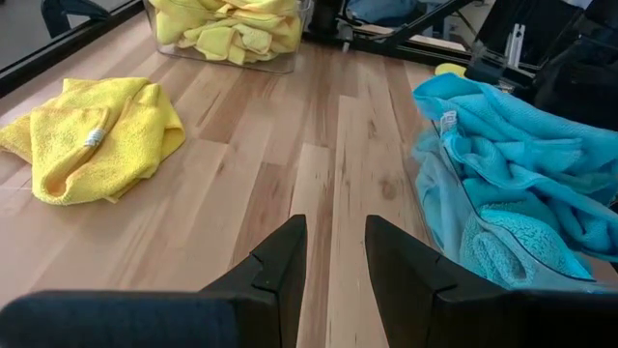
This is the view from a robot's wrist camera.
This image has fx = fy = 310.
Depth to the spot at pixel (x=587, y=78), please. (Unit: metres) 0.259 m.
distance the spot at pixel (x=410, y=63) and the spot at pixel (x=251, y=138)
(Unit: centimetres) My estimate is 43.6 cm.
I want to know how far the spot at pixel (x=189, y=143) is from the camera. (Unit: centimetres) Roughly 36.8 cm.
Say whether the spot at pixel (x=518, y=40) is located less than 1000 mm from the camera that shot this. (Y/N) Y
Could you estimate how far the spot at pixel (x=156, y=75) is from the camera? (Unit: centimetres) The depth is 46.1 cm.
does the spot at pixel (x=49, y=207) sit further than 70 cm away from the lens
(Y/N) N
